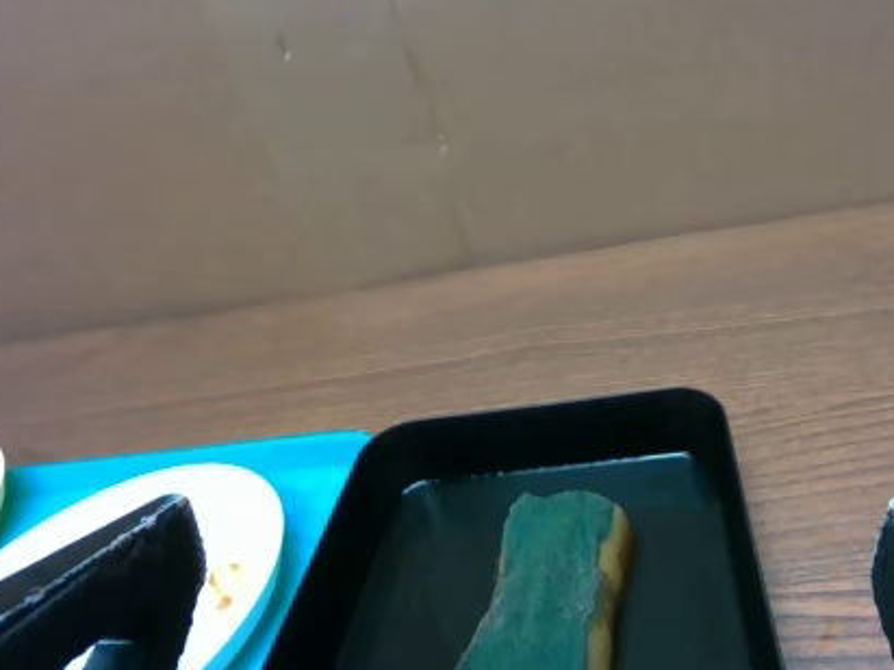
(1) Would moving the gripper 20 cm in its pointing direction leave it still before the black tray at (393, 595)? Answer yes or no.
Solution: no
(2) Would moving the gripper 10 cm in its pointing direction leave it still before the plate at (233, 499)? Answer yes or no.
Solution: yes
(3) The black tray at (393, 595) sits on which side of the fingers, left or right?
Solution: left
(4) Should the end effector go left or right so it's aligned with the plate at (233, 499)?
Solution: left
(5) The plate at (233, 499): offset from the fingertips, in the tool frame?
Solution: 16.8 cm left / 20.3 cm down / 22.9 cm forward
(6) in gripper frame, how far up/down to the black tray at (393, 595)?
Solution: 19.5 cm down
